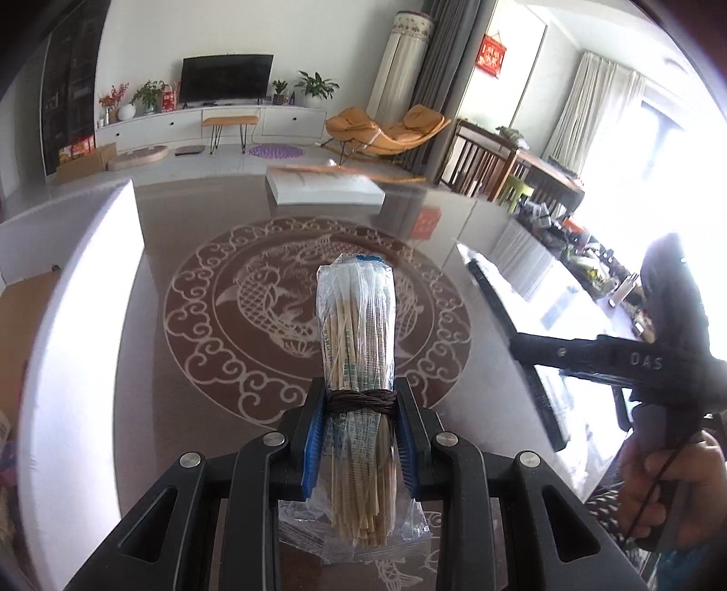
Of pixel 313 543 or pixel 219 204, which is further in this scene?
pixel 219 204

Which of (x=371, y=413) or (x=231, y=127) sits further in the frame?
(x=231, y=127)

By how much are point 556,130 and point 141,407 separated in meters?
3.770

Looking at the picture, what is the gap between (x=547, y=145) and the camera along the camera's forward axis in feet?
7.432

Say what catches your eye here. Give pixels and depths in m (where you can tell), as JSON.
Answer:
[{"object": "glass table", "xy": [205, 409]}, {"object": "flat white box", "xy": [325, 188], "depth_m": 0.444}, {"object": "white panel", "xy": [77, 327]}]

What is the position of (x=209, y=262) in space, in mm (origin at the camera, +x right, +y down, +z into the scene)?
(-172, -62, 292)

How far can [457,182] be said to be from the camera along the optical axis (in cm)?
215.2

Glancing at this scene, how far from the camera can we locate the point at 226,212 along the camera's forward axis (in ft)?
1.215

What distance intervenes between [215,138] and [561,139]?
3589 mm

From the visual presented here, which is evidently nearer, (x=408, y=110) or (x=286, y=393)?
(x=286, y=393)

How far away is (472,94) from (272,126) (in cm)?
185.6

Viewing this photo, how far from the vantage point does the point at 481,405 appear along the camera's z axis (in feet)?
0.803

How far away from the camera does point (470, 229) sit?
53.4cm

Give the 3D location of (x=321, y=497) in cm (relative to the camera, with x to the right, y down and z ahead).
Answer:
(-1.4, 7.5, 9.8)

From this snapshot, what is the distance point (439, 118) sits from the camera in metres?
1.704

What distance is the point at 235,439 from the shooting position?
0.580ft

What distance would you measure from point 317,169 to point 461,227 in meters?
0.313

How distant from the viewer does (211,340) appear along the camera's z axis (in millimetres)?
228
